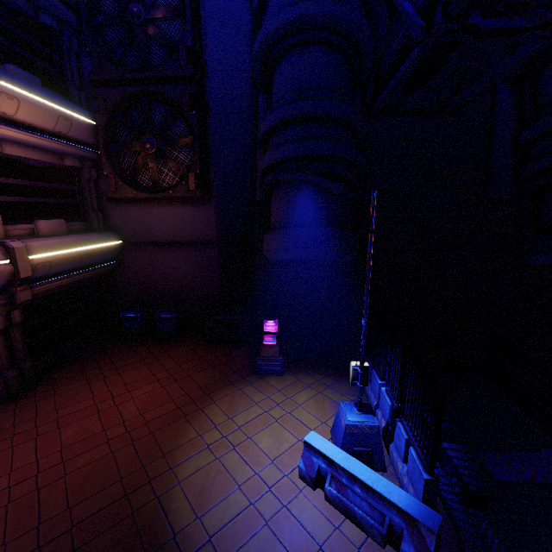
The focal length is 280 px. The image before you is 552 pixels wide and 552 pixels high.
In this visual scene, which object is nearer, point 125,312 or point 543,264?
point 543,264

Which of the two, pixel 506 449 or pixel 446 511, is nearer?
pixel 446 511

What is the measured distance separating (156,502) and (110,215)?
11.2m

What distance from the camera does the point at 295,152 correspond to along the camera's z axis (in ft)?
21.4

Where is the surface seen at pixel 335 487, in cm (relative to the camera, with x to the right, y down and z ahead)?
(112, 397, 517)

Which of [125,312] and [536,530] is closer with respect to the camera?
[536,530]

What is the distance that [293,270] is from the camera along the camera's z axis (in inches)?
384

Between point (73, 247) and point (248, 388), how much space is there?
7.88 metres

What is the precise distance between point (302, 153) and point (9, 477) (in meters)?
9.52

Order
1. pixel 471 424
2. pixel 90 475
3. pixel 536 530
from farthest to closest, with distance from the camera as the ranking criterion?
1. pixel 471 424
2. pixel 90 475
3. pixel 536 530

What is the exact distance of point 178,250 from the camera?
40.9 ft

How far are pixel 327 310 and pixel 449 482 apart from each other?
5.45 meters

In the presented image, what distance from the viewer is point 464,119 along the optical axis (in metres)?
8.66

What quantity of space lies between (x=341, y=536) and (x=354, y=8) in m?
11.3

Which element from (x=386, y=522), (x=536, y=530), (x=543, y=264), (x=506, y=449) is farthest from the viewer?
(x=543, y=264)

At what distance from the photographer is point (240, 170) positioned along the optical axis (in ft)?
41.1

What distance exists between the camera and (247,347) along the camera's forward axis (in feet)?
37.4

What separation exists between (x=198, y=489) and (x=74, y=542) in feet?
6.80

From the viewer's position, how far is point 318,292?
9.80 metres

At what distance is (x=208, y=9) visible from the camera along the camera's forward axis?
10.4 metres

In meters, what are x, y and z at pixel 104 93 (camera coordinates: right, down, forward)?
(-6.41, -6.83, 10.33)

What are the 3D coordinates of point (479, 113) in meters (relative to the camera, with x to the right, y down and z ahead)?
(6.34, -5.07, 8.61)

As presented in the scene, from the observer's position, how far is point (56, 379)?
9.32 m
